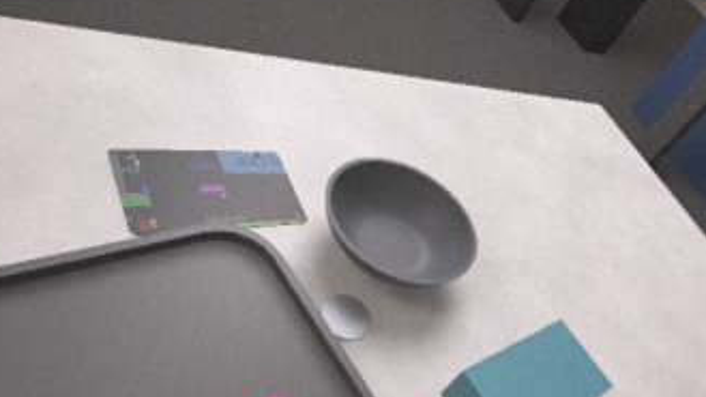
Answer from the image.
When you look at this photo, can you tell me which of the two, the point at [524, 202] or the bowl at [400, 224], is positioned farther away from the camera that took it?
point at [524, 202]
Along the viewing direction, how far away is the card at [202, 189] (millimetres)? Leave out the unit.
305
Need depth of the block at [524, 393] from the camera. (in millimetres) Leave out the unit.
253
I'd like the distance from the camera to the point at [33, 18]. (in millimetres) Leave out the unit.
1348
